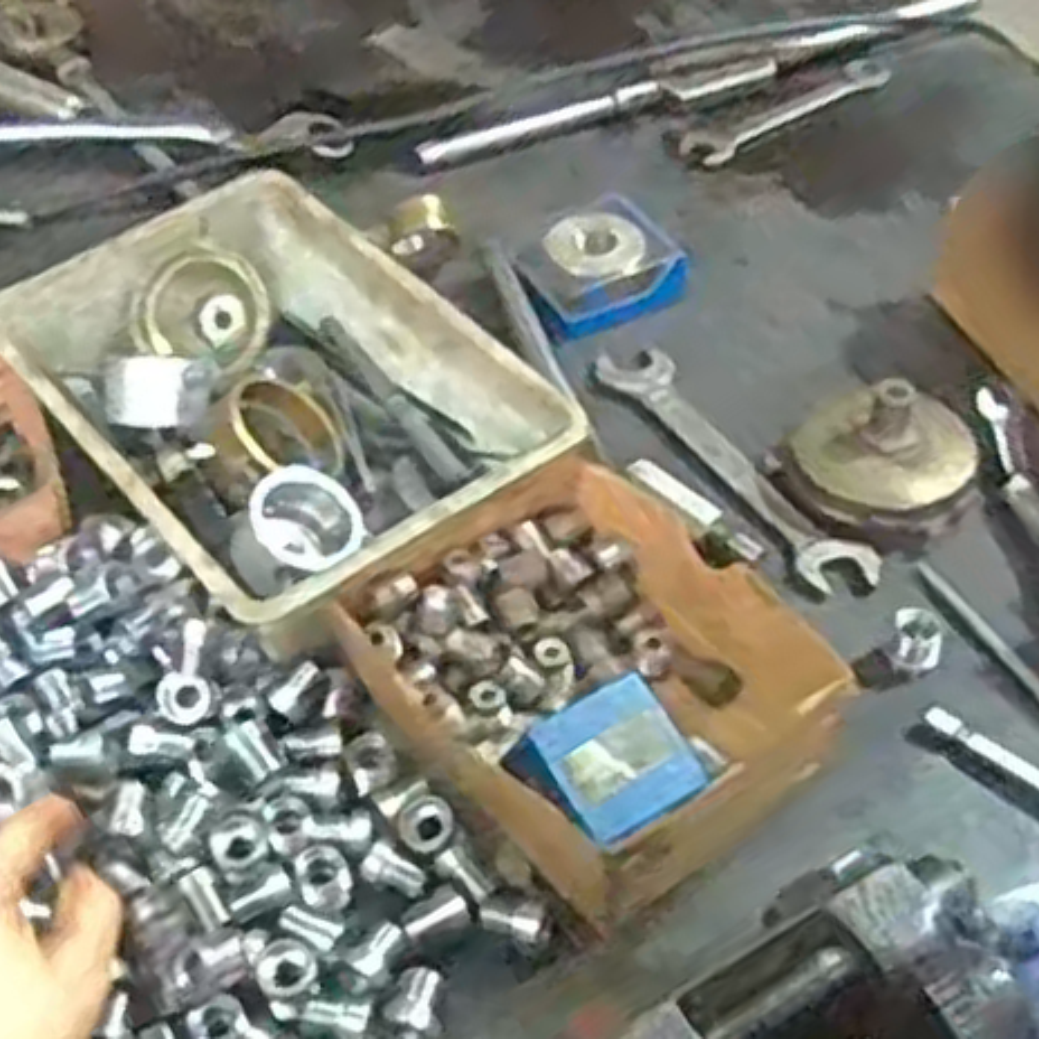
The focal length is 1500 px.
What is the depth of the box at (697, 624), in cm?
57.9
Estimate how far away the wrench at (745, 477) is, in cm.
68.3
